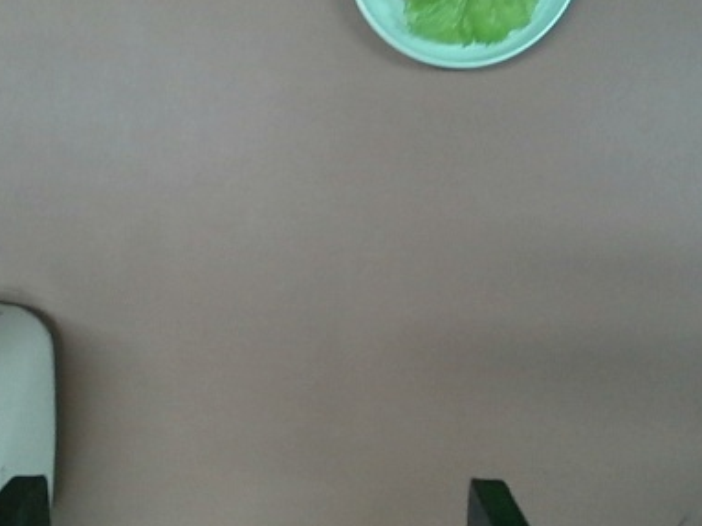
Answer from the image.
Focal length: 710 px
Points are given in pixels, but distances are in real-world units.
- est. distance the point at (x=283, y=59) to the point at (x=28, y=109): 24.3cm
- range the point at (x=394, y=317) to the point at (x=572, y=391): 17.9cm
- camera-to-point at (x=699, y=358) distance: 67.2cm
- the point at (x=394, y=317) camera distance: 66.4cm
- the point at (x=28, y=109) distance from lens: 64.0cm
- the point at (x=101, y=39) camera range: 63.3cm
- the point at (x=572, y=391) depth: 67.4cm
